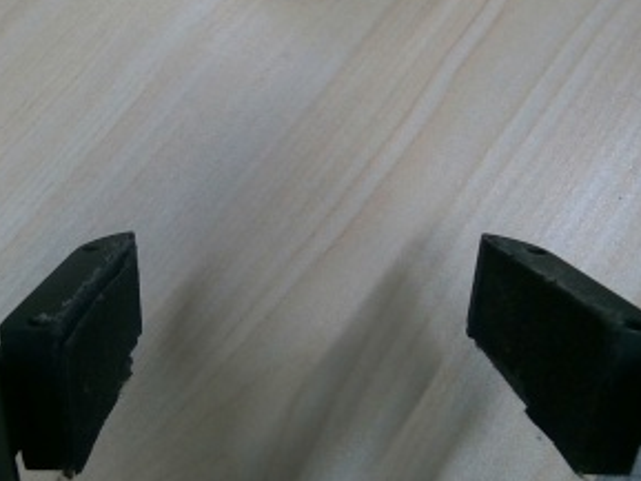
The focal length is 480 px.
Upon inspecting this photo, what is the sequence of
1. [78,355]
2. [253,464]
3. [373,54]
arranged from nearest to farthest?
[78,355], [253,464], [373,54]

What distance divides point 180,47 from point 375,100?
0.184ft

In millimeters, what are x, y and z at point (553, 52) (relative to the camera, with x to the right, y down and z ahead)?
(64, -52, 140)

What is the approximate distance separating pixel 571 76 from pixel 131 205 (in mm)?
123

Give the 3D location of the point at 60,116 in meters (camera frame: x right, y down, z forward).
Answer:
(-0.071, -0.034, 0.123)

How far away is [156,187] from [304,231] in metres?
0.041

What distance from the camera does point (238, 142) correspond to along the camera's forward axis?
12.6cm

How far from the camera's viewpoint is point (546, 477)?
118 mm

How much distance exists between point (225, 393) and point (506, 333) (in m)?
0.064

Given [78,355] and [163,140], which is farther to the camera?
[163,140]

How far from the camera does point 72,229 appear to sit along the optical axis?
0.118 m

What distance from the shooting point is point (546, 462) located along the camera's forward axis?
0.390 ft

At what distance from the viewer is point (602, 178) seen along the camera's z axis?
0.439 feet

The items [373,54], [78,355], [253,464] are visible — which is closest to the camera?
[78,355]

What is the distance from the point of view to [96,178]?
4.77 inches

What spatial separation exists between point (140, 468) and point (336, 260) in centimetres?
6.8

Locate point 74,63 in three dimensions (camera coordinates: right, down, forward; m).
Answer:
(-0.069, -0.050, 0.126)

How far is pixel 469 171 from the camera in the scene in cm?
13.0

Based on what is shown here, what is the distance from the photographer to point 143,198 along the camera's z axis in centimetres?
12.1

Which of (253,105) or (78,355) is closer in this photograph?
(78,355)

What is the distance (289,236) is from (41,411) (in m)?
0.072

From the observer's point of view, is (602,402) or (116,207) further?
(116,207)

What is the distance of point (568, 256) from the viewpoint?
129mm
